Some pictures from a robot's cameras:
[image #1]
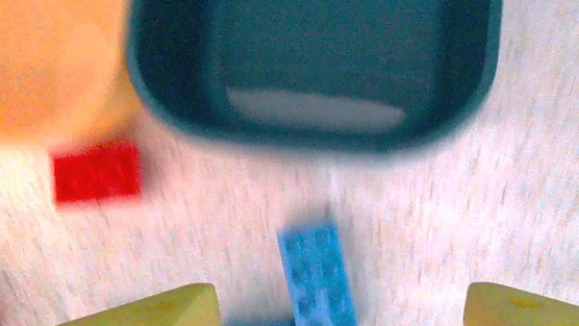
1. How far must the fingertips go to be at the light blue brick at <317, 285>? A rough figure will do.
Roughly 12 cm.
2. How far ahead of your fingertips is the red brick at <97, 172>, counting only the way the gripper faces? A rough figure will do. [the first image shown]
Roughly 13 cm.
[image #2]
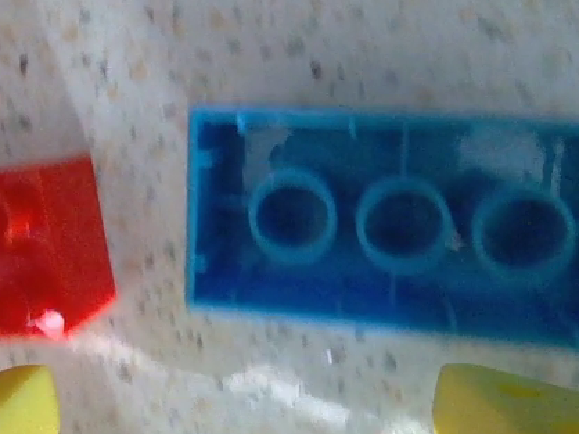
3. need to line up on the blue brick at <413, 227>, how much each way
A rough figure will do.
Right by 2 cm / up by 3 cm.
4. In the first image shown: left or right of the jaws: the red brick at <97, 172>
Left.
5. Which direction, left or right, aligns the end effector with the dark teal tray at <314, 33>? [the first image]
Left.
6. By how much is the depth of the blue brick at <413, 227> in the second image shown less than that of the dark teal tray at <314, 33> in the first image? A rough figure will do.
16 cm.
